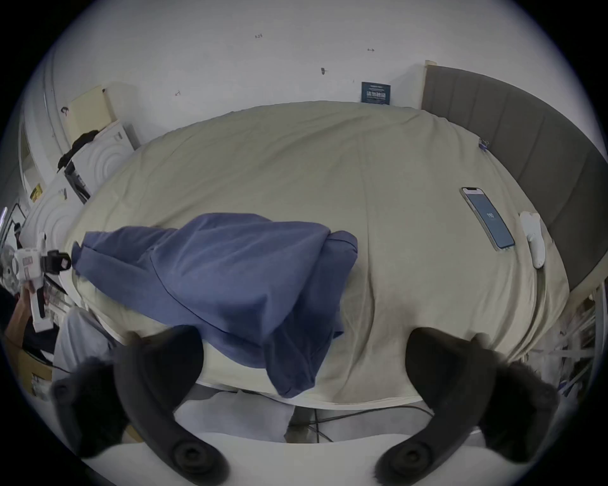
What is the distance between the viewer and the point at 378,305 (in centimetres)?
16.2

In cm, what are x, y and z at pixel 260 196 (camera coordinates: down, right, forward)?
(-7.2, -6.7, 26.8)

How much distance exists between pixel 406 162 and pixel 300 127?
30.6 centimetres

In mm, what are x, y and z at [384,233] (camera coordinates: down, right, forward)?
(-12, 101, 212)

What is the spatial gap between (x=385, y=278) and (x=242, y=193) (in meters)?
0.243

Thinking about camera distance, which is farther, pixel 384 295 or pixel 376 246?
pixel 376 246

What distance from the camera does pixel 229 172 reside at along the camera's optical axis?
322mm

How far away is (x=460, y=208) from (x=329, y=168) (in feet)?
0.804

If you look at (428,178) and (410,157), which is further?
(410,157)

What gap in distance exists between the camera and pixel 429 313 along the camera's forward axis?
14.9cm

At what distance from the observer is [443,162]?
30.2 cm

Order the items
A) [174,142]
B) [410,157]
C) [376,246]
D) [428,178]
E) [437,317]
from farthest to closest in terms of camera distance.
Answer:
[174,142] → [410,157] → [428,178] → [376,246] → [437,317]

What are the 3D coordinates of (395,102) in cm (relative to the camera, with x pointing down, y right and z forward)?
(-85.5, 55.1, 77.2)

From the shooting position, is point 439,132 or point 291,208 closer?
point 291,208

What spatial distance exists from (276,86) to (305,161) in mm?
905

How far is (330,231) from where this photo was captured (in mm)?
224

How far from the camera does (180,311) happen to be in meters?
0.197

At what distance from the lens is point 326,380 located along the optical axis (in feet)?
0.415

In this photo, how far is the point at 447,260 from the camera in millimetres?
181

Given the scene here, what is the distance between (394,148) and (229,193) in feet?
1.173

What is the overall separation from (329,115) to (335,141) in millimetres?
245

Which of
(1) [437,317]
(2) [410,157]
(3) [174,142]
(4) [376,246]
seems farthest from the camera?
(3) [174,142]

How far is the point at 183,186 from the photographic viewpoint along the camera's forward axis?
1.052 feet
